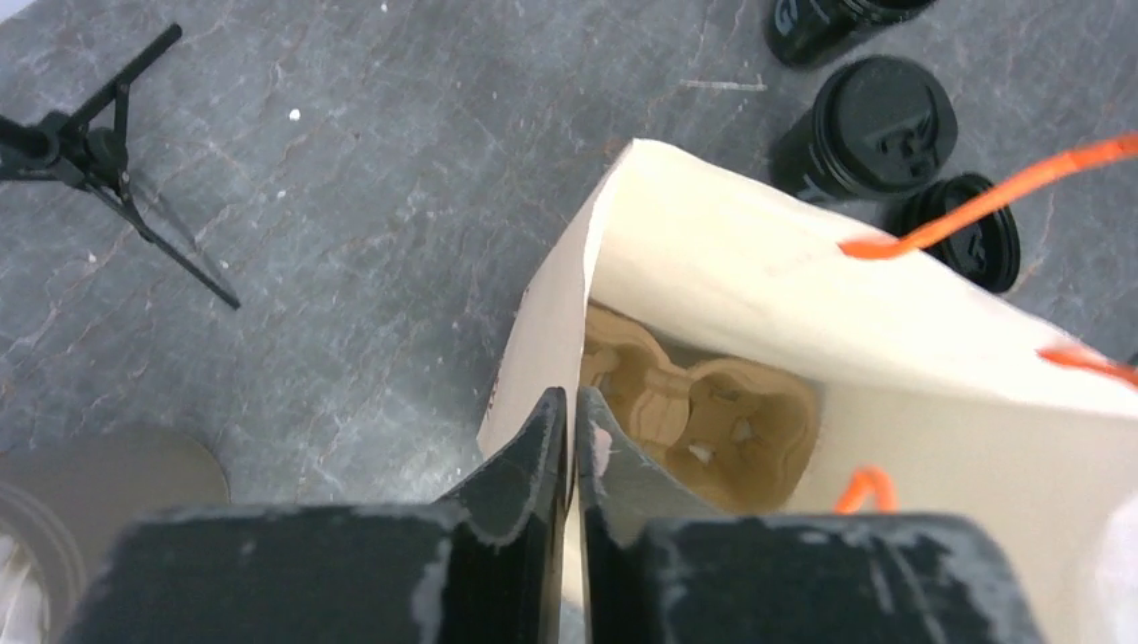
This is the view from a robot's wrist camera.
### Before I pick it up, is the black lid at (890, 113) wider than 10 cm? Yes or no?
No.

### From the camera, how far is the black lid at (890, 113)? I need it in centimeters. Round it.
Maybe 35 cm.

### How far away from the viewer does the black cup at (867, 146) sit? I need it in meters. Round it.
Approximately 0.34 m.

